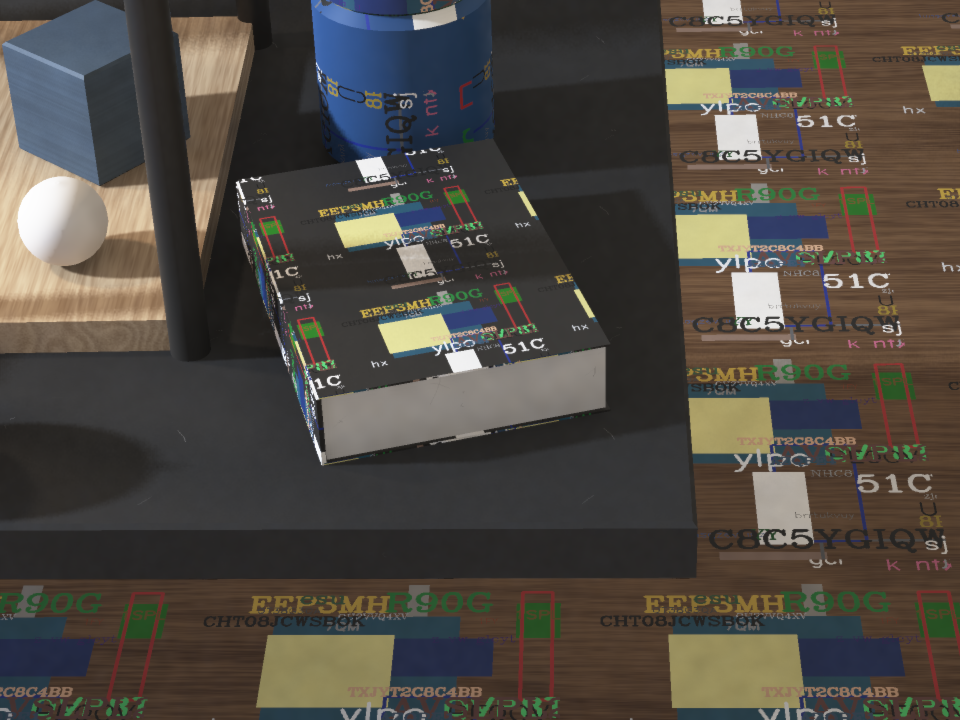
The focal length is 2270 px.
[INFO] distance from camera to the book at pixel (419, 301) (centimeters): 98.9
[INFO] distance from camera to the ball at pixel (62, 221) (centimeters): 102.9
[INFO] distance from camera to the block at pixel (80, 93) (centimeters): 108.7
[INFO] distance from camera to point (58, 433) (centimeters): 97.7
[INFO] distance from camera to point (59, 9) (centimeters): 131.8
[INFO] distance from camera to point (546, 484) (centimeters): 93.7
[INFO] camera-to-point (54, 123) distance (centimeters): 111.5
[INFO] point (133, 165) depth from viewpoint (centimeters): 112.6
